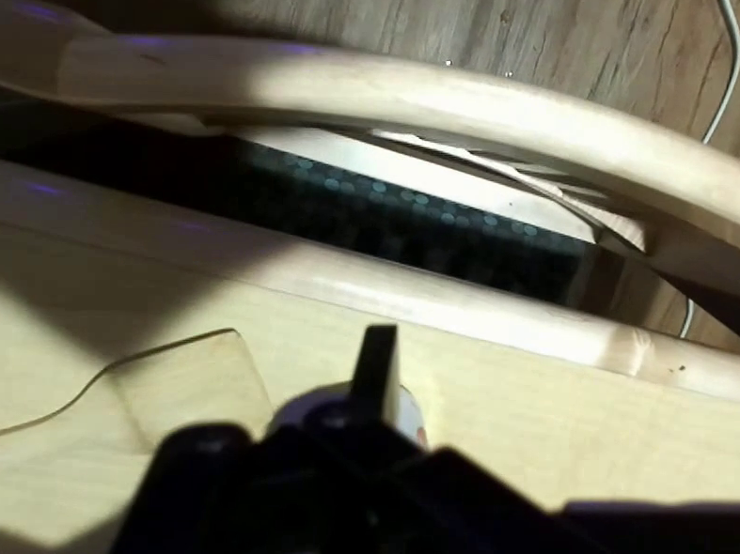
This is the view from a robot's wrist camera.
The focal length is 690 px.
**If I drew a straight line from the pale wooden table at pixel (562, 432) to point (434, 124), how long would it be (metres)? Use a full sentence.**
Taking depth into account, the pale wooden table at pixel (562, 432) and point (434, 124) are 0.249 m apart.

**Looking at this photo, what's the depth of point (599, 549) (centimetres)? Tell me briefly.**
The depth of point (599, 549) is 7.5 cm.

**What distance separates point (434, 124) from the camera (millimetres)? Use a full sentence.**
From the viewpoint of this photo, point (434, 124) is 268 mm away.

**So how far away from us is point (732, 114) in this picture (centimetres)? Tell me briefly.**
Measured from the camera, point (732, 114) is 115.3 cm away.

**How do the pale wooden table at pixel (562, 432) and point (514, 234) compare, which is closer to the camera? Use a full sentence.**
Of the two, the pale wooden table at pixel (562, 432) and point (514, 234), the one nearest the camera is the pale wooden table at pixel (562, 432).

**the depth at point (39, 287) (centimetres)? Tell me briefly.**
Point (39, 287) is at a depth of 39.2 cm.

